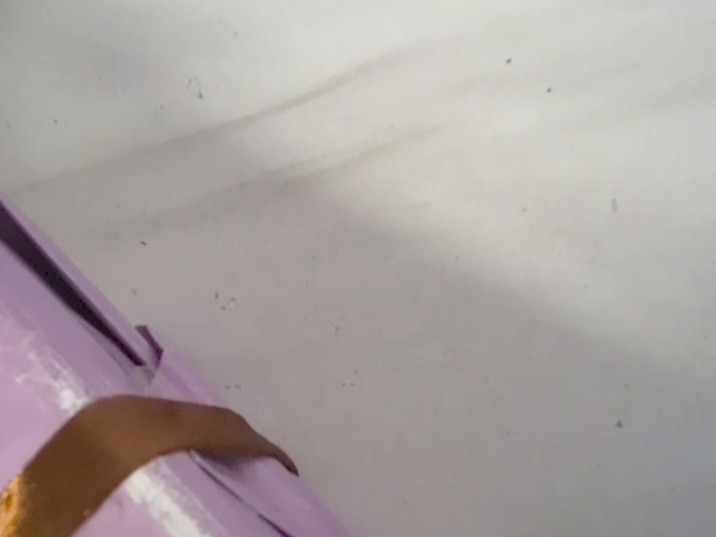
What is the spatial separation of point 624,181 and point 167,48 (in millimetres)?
133

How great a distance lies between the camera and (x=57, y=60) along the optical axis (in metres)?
0.24

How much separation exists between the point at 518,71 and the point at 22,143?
0.15m

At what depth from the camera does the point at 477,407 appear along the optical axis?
0.17 m

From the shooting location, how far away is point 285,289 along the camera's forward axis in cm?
19.2

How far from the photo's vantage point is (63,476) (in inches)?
4.00

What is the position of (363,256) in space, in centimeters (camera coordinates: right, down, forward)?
(0.1, -0.2, 19.1)

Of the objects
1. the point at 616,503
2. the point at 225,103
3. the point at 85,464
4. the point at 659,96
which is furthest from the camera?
the point at 225,103

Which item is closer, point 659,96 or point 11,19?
point 659,96

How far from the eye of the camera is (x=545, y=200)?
18.5 cm

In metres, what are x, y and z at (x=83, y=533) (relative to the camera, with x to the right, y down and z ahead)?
(-0.038, 0.035, 0.098)

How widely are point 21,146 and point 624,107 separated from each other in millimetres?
170

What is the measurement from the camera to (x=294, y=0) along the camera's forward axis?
22.3 centimetres

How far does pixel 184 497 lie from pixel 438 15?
14.9cm

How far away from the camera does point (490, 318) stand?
0.582 feet

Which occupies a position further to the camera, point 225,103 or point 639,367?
point 225,103

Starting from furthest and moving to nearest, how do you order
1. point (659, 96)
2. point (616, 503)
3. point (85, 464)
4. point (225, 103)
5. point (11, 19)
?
point (11, 19) > point (225, 103) > point (659, 96) > point (616, 503) > point (85, 464)

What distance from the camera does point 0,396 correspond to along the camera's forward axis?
10.9 centimetres

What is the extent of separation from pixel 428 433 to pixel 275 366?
0.137 ft

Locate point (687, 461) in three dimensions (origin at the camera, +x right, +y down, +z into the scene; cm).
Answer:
(6.8, 3.9, 15.7)

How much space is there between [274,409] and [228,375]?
0.60 inches

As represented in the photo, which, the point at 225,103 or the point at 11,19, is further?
the point at 11,19

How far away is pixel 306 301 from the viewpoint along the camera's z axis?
0.19 metres
